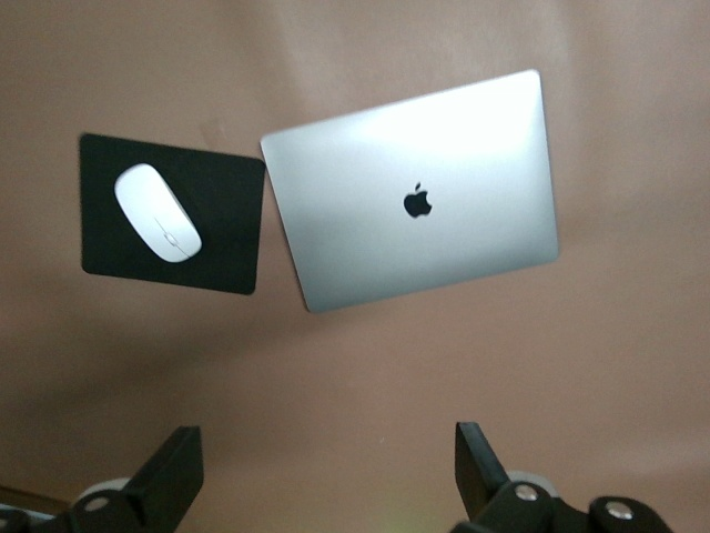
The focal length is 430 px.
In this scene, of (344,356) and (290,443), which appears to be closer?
(344,356)

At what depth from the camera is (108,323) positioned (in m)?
0.526

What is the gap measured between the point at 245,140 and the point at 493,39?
0.279 m

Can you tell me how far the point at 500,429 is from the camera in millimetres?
568

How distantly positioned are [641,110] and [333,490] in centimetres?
60.1

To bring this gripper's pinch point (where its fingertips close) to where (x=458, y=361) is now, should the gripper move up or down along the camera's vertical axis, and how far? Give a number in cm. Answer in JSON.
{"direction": "down", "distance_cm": 5.1}

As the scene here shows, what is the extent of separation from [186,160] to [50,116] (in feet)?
0.494

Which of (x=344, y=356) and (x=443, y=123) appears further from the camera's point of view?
(x=344, y=356)

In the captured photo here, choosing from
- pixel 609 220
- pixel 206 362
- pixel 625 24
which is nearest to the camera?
pixel 625 24

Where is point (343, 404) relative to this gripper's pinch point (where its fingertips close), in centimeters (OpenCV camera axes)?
(-0.9, 11.1, 39.3)

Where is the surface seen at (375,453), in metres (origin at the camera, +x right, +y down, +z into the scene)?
(0.023, 0.246, 0.578)

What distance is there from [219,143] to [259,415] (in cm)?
34.3

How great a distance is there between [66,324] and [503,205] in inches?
21.41

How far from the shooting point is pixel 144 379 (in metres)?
0.548

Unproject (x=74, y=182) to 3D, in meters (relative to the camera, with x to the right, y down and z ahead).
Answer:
(-0.318, -0.100, 0.479)

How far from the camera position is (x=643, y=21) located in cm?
43.3

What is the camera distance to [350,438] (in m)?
0.572

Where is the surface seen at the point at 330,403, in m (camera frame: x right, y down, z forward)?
(-0.037, 0.171, 0.557)

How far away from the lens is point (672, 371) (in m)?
0.545

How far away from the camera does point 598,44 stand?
43.8 centimetres

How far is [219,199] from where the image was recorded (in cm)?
48.4

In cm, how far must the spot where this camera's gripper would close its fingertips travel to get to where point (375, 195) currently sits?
34.6

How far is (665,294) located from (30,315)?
0.775 metres

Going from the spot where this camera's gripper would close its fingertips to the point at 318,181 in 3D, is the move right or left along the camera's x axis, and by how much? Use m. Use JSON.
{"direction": "left", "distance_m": 0.033}

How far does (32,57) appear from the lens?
443 millimetres

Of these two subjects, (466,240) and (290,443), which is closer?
(466,240)

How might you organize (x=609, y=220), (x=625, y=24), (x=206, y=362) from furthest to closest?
(x=206, y=362) > (x=609, y=220) > (x=625, y=24)
